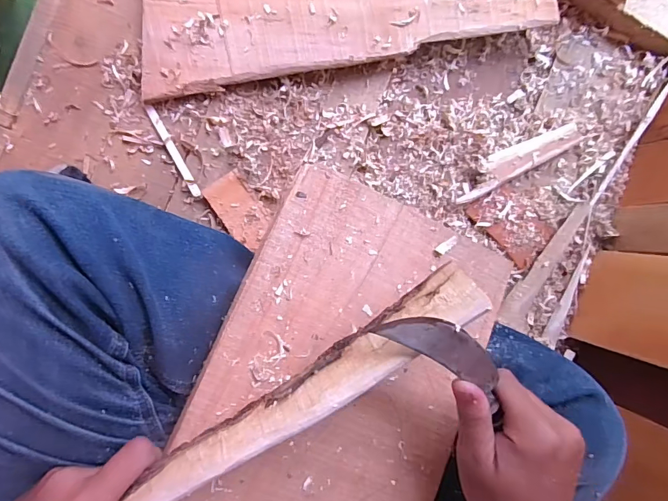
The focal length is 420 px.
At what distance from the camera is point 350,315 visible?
1.041ft

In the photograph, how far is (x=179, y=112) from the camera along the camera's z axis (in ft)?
1.502

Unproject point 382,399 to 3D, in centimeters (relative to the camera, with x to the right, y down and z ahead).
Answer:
(3.6, 11.2, 32.0)

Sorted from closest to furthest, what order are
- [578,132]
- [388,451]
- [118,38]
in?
[388,451] → [118,38] → [578,132]

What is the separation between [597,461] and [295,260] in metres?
0.290

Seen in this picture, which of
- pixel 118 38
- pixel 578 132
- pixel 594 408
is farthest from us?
pixel 578 132

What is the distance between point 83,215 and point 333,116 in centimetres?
31.1

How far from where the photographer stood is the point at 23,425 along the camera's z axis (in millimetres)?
246

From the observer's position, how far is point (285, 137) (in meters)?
0.484

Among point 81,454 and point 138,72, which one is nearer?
point 81,454

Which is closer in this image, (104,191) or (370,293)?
(104,191)

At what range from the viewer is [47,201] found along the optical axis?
0.240m

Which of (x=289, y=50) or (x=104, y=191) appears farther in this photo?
(x=289, y=50)

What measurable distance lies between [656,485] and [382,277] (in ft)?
1.094

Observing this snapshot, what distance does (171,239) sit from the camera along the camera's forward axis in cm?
30.0

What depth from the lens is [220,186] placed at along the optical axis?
461 millimetres

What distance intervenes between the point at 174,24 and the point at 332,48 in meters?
0.165

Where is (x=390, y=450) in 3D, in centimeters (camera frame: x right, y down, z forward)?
(4.2, 15.0, 31.9)

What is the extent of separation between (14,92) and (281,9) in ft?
0.946

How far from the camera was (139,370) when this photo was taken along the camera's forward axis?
267mm

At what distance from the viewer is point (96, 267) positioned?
0.247 m

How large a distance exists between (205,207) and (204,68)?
14.6cm

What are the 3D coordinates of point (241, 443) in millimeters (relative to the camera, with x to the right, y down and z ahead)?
(-55, 114, 246)
